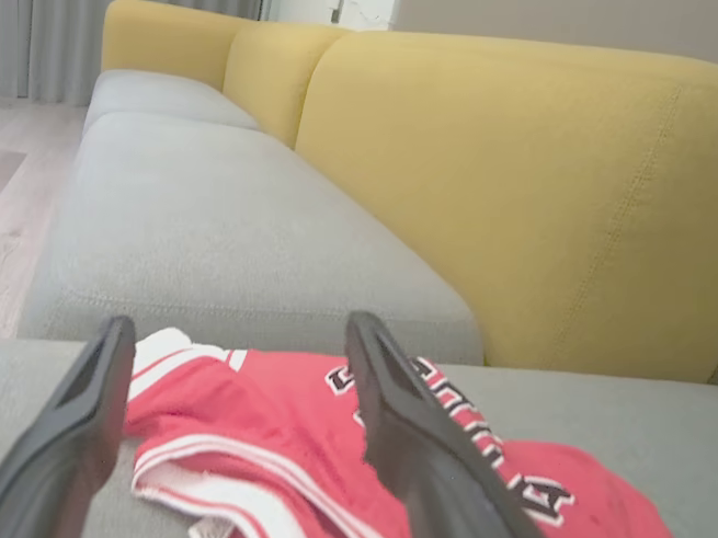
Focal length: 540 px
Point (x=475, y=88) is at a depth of 0.90 m.
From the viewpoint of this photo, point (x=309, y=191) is 1.00 m away.
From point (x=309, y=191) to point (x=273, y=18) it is 2.46 m.
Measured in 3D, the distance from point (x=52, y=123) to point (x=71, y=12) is 0.87 m.
